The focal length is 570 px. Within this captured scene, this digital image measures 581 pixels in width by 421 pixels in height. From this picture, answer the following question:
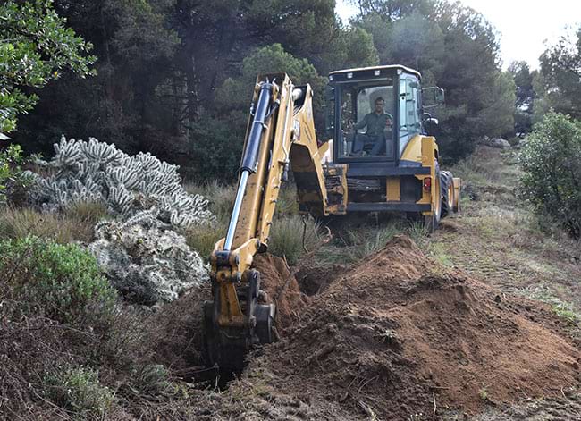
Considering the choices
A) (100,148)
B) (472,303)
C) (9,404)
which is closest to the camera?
(9,404)

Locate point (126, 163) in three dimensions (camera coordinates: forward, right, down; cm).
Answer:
(954, -274, -79)

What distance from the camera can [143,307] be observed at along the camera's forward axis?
5.43 metres

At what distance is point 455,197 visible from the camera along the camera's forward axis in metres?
12.9

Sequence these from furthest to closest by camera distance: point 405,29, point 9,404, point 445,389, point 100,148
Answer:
point 405,29 > point 100,148 > point 445,389 > point 9,404

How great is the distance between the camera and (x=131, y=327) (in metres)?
4.18

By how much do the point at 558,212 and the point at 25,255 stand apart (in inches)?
396

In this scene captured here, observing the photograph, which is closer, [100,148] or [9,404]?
[9,404]

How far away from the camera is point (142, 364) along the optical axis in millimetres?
3934

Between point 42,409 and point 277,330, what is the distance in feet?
7.32

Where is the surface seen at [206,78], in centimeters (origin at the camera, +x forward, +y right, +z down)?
(1499, -219, -347)

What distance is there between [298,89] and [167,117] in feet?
30.0

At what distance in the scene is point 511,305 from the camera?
18.5 ft

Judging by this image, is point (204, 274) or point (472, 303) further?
point (204, 274)

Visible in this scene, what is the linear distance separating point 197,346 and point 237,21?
37.8 ft

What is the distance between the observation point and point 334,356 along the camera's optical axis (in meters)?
4.14

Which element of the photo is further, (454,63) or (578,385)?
(454,63)

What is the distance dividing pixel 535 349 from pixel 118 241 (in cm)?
416

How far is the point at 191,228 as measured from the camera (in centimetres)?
797

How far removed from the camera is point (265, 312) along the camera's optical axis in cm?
449

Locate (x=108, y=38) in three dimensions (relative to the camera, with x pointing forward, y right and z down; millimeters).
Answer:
(12438, -3958, -3734)

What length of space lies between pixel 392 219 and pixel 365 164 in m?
1.10

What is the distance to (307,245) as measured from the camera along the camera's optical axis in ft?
26.1
